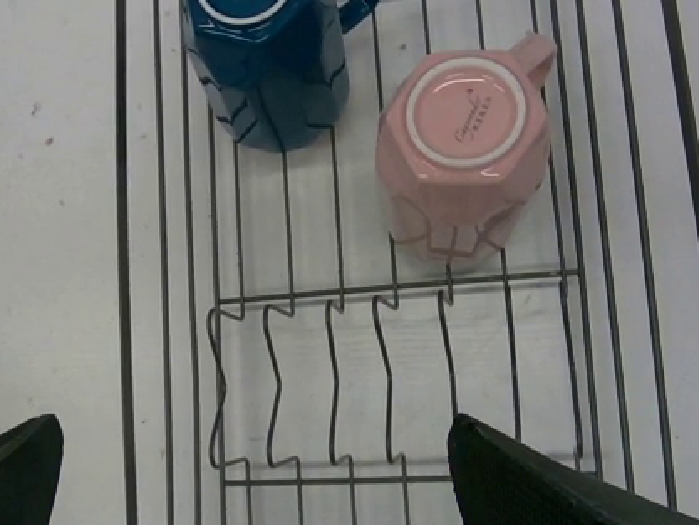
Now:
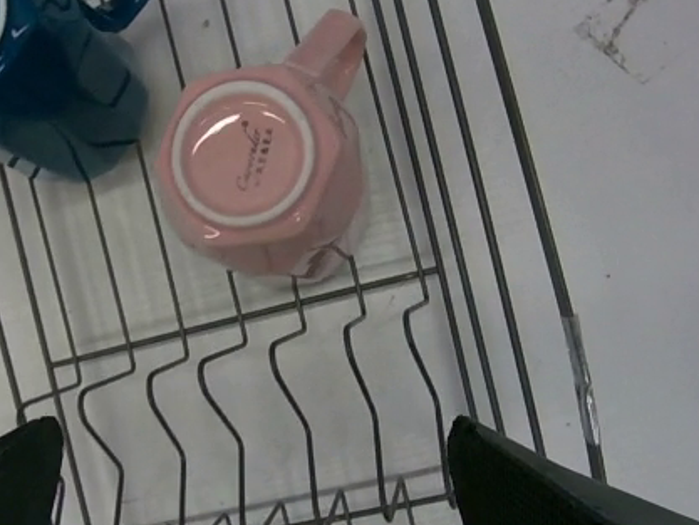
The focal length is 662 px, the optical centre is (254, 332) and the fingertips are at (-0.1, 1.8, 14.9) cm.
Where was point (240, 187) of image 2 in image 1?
[457, 138]
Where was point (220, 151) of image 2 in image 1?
[446, 108]
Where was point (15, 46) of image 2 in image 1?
[292, 12]
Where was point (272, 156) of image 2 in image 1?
[487, 119]
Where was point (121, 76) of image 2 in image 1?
[340, 64]
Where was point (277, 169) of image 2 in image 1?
[490, 128]
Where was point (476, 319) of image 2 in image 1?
[611, 325]
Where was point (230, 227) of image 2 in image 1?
[444, 166]
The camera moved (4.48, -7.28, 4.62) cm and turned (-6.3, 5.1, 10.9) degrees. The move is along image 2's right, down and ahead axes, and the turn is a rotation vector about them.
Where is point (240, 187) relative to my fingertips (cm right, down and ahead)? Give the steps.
In image 1: (457, 138)
Lens distortion: small
Corrected for the turn = (457, 138) rotated by (6.3, -5.1, -10.9) degrees = (354, 31)
Shift in y = 31 - 187 = -156 px
Pixels from centre = 31 - 332 = -301 px
Depth = (focal length * move down - pixels from centre * move ahead) / shift = (662 * (-7.28) - (-301) * 4.62) / (-156) = (-4819.36 - (-1390.62)) / (-156) = -3428.74 / (-156) = 22.0 cm
Right of the camera = (x - centre x) * depth / focal length = (240 - 254) * 22.0 / 662 = -0.5 cm
Down from the camera = (y - centre y) * depth / focal length = (187 - 332) * 22.0 / 662 = -4.8 cm
Offset = (right, down, depth) - fingertips = (-0.5, -4.8, 22.0) - (-0.1, 1.8, 14.9) = (-0.4, -6.6, 7.1) cm
Would the fingertips close on that exact spot? no
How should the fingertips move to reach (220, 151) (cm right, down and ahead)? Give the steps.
In image 1: (446, 108)
Lens distortion: small
Corrected for the turn = (446, 108) rotated by (6.3, -5.1, -10.9) degrees = (338, 1)
Shift in y = 1 - 151 = -150 px
Pixels from centre = 1 - 332 = -331 px
Depth = (focal length * move down - pixels from centre * move ahead) / shift = (662 * (-7.28) - (-331) * 4.62) / (-150) = (-4819.36 - (-1529.22)) / (-150) = -3290.14 / (-150) = 21.9 cm
Right of the camera = (x - centre x) * depth / focal length = (220 - 254) * 21.9 / 662 = -1.1 cm
Down from the camera = (y - centre y) * depth / focal length = (151 - 332) * 21.9 / 662 = -6.0 cm
Offset = (right, down, depth) - fingertips = (-1.1, -6.0, 21.9) - (-0.1, 1.8, 14.9) = (-1.0, -7.8, 7.0) cm
Would the fingertips close on that exact spot? no
